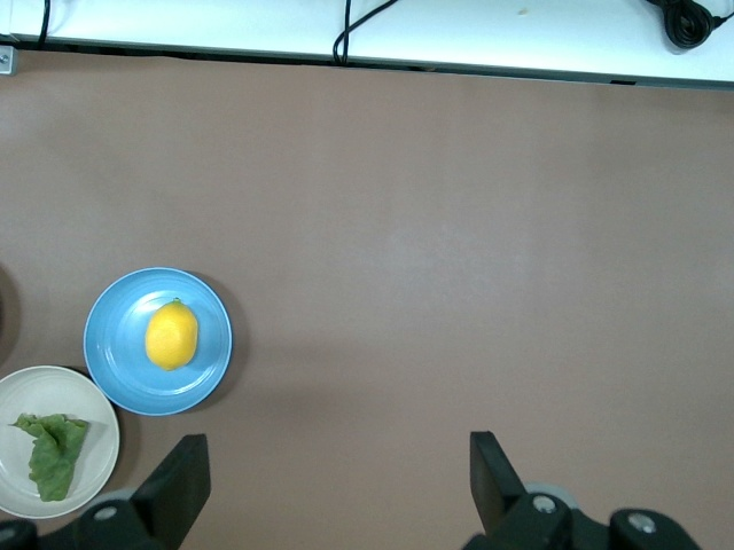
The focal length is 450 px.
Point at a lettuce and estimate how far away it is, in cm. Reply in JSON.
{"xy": [52, 456], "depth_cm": 58.1}
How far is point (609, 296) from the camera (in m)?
0.628
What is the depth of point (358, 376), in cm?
61.9
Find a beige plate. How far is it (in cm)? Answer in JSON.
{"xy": [59, 387], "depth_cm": 60.5}
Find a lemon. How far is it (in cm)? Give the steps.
Position in the image: (171, 337)
Endpoints: (171, 303), (171, 370)
Apparent span = 370 − 303 = 67 px
Real span ≈ 8.7 cm
Distance = focal length × real span ÷ apparent span = 450 × 8.7 ÷ 67 = 58.4 cm
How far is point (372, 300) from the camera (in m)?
0.625
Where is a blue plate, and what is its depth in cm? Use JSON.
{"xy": [120, 344], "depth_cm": 61.1}
